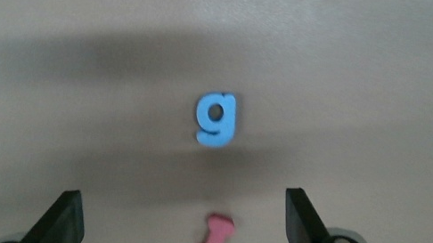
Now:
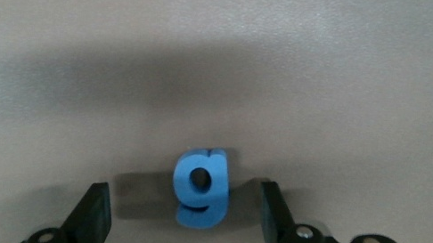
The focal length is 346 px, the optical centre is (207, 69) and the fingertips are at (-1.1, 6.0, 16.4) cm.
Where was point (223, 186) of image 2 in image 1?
[232, 118]
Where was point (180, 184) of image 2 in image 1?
[201, 113]
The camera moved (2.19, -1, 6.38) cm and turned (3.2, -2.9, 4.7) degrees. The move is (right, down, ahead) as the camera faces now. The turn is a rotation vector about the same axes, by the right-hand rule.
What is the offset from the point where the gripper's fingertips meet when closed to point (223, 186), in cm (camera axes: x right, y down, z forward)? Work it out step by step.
In image 1: (232, 118)
Lens distortion: small
Corrected for the turn = (232, 118) rotated by (-3.2, 2.9, -4.7) degrees = (255, 135)
Shift in y = 135 - 186 = -51 px
Pixels from centre = 135 - 69 = 66 px
Depth = (focal length · move down - pixels from centre · move ahead) / shift = (346 · (-1) - 66 · 6.38) / (-51) = (-346 - 421.08) / (-51) = -767.08 / (-51) = 15.0 cm
Right of the camera = (x - centre x) · depth / focal length = (223 - 207) · 15.0 / 346 = 0.7 cm
Down from the camera = (y - centre y) · depth / focal length = (186 - 69) · 15.0 / 346 = 5.1 cm
Offset = (right, down, depth) - fingertips = (0.7, 5.1, 15.0) - (-1.1, 6.0, 16.4) = (1.8, -0.9, -1.4) cm
Would the fingertips close on that exact spot? yes
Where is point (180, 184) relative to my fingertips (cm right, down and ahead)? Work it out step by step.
In image 1: (201, 113)
Lens distortion: small
Corrected for the turn = (201, 113) rotated by (-3.2, 2.9, -4.7) degrees = (223, 132)
Shift in y = 132 - 184 = -52 px
Pixels from centre = 132 - 69 = 63 px
Depth = (focal length · move down - pixels from centre · move ahead) / shift = (346 · (-1) - 63 · 6.38) / (-52) = (-346 - 401.94) / (-52) = -747.94 / (-52) = 14.4 cm
Right of the camera = (x - centre x) · depth / focal length = (180 - 207) · 14.4 / 346 = -1.1 cm
Down from the camera = (y - centre y) · depth / focal length = (184 - 69) · 14.4 / 346 = 4.8 cm
Offset = (right, down, depth) - fingertips = (-1.1, 4.8, 14.4) - (-1.1, 6.0, 16.4) = (0.0, -1.2, -2.0) cm
Would the fingertips close on that exact spot? maybe
